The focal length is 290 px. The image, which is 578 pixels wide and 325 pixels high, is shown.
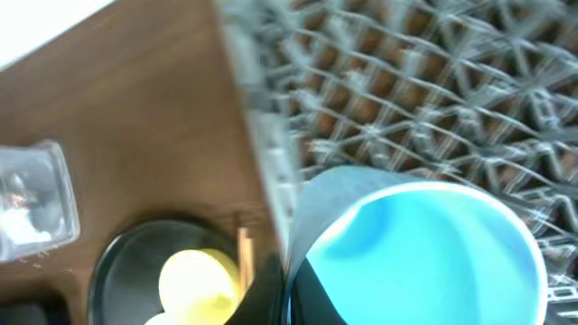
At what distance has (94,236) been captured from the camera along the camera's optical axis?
1.704 ft

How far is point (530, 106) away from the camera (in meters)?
0.305

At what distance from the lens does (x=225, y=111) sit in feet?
1.423

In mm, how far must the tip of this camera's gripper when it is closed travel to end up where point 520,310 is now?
86

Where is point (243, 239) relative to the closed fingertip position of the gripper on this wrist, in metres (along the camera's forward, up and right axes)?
(0.318, -0.076, -0.060)

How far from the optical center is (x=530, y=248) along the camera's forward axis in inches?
4.01

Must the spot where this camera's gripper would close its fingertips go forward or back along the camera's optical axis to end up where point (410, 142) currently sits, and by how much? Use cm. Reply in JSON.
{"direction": "forward", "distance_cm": 24.6}

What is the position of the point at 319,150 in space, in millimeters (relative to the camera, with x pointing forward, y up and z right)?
(376, 14, 42)

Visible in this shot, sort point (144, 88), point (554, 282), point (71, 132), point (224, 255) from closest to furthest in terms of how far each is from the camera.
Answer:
1. point (554, 282)
2. point (224, 255)
3. point (144, 88)
4. point (71, 132)

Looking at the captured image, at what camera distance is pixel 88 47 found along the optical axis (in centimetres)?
51.8

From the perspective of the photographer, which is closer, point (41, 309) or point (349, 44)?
point (349, 44)

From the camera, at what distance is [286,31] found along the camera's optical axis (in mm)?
385

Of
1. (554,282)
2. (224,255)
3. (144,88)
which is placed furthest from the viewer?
(144,88)

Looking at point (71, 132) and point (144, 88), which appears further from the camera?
point (71, 132)

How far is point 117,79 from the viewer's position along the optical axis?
19.62 inches

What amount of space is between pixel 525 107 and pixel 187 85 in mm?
437

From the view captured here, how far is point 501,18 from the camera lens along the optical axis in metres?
0.310

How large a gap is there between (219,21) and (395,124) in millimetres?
296

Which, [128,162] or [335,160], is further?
[128,162]

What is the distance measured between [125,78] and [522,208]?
1.932 ft

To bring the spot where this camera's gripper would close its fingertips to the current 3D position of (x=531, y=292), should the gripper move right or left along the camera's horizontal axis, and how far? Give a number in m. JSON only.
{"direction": "right", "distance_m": 0.086}

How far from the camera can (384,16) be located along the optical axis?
0.350m

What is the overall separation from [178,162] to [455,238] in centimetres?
41.6

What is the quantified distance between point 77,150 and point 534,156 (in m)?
0.681

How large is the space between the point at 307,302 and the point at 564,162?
1.199 feet

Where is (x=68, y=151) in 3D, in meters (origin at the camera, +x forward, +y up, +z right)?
(0.537, 0.019, -0.404)

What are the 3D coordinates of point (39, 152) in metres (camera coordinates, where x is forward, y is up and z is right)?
(0.518, 0.017, -0.442)
